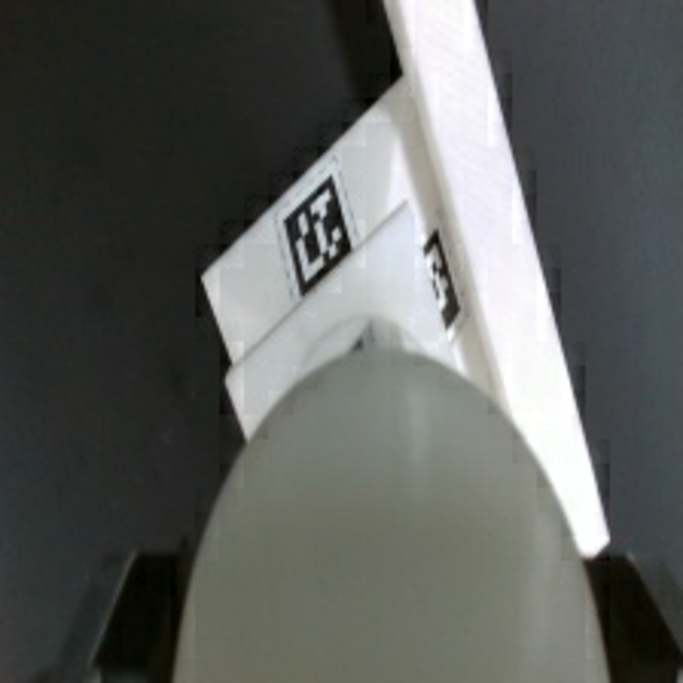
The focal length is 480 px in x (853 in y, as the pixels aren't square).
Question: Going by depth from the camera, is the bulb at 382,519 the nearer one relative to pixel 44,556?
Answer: Yes

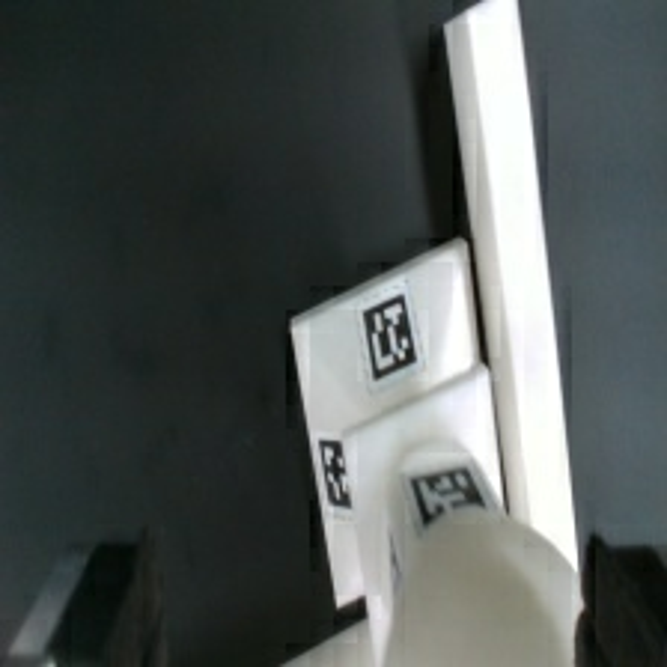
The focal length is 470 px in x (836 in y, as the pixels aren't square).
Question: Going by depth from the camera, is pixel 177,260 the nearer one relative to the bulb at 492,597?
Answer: No

